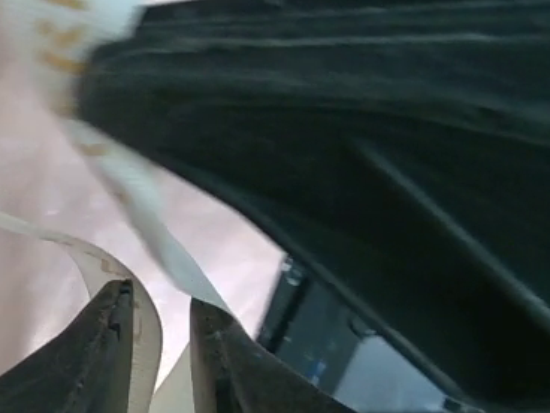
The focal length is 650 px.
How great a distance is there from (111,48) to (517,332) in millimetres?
74

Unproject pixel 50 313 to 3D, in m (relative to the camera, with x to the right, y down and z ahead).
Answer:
(-0.058, 0.028, 0.161)

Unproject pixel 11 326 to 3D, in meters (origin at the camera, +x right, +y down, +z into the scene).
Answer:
(-0.066, 0.030, 0.153)

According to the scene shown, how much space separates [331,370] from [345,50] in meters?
0.431

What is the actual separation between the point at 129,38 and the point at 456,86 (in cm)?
4.0

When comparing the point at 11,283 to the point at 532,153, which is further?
the point at 11,283

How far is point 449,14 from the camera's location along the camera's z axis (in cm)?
7.4

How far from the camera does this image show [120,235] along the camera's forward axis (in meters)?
0.175

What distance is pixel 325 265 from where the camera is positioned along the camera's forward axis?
10.0 centimetres

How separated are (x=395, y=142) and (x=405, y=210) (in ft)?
0.046

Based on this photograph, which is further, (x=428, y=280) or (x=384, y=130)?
(x=428, y=280)

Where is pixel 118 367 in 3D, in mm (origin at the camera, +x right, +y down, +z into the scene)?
(-24, 25, 98)

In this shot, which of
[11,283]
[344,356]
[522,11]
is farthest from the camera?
[344,356]

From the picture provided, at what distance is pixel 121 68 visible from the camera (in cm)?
7.9

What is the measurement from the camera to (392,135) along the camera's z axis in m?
0.078

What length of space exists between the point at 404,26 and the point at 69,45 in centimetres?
4.4

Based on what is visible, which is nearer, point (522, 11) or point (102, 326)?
point (522, 11)

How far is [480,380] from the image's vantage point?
10.7 centimetres

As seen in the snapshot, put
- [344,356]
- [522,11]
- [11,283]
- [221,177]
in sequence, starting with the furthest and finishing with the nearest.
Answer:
[344,356], [11,283], [221,177], [522,11]

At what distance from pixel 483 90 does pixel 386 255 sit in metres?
0.040

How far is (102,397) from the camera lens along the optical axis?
80 millimetres

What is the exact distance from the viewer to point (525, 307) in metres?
0.091

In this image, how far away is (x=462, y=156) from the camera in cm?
7.9
